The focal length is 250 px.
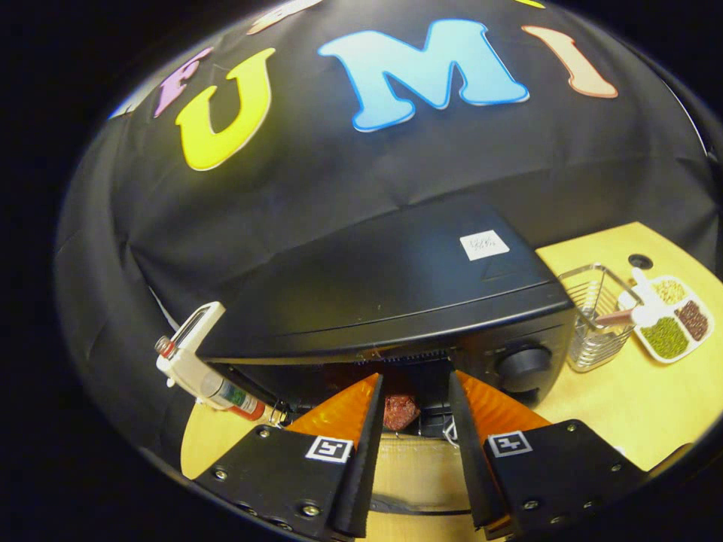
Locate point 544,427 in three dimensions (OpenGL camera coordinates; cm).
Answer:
(6.3, -6.7, -5.1)

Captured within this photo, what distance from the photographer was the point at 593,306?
19.6 centimetres

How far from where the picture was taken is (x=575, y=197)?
0.295m

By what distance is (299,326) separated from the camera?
0.160m

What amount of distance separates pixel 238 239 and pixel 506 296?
1.689 ft

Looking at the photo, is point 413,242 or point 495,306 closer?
point 495,306

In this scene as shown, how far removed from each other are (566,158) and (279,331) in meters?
0.510

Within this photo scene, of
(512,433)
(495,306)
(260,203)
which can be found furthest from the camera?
(260,203)

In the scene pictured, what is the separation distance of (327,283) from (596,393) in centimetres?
31.1

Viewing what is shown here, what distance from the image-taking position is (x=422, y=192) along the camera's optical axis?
370mm

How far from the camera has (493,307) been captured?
10.3cm

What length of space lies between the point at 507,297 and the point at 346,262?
0.482 ft

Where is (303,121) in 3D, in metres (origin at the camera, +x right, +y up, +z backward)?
(-0.117, 0.291, -0.336)

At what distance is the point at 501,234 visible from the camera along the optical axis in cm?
15.8

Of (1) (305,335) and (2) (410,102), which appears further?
(2) (410,102)

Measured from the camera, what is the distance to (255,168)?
39.3 centimetres

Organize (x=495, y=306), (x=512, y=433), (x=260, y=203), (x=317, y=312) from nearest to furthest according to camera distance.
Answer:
1. (x=512, y=433)
2. (x=495, y=306)
3. (x=317, y=312)
4. (x=260, y=203)

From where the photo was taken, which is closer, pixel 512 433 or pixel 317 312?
pixel 512 433

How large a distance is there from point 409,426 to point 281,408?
0.163 m

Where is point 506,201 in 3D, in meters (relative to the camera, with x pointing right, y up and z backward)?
(0.241, 0.139, -0.341)

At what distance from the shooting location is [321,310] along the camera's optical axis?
0.544 feet

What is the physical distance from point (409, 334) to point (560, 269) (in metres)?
0.363

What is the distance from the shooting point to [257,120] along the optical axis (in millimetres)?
332
